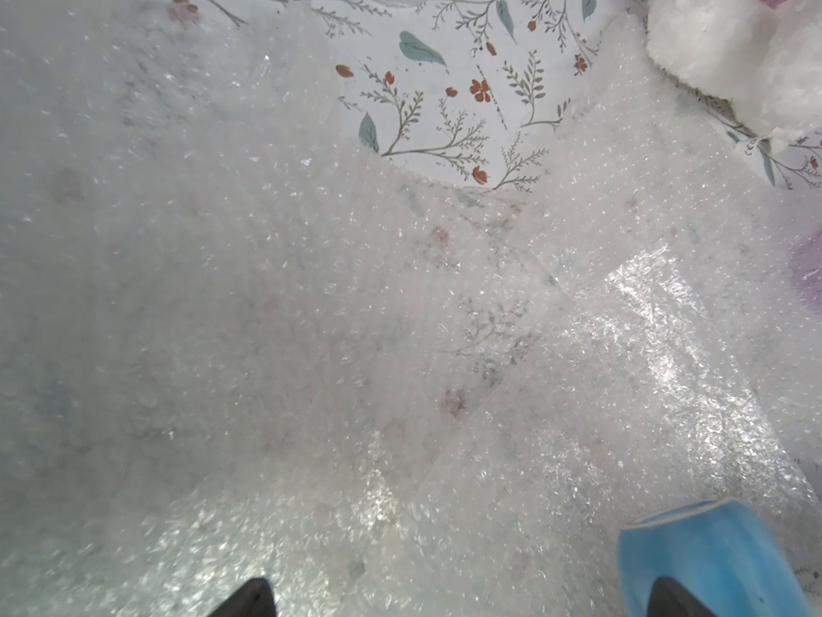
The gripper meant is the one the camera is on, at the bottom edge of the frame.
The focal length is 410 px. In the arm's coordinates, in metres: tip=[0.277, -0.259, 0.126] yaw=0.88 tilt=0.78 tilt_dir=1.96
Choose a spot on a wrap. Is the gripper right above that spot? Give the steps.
Wrap: pixel (289, 318)
Going straight down, the gripper lands at: (364, 524)
Offset right in the image: about -0.040 m
Offset up in the image: about 0.092 m
Image right, in the arm's axes = (cos(yaw), sin(yaw)) = (cos(0.88), sin(0.88)) = (0.637, 0.771)
Image up, in the arm's axes = (-sin(yaw), cos(yaw)) = (-0.771, 0.637)
Move = offset right * image right + offset up * image up = -0.040 * (0.637, 0.771) + 0.092 * (-0.771, 0.637) = (-0.096, 0.028) m
Target = tip + move = (0.277, -0.259) + (-0.096, 0.028) = (0.181, -0.231) m
Distance to move = sqrt((-0.096)^2 + 0.028^2) = 0.100 m
Lined up (within 0.02 m)? 0.100 >= 0.02, so no
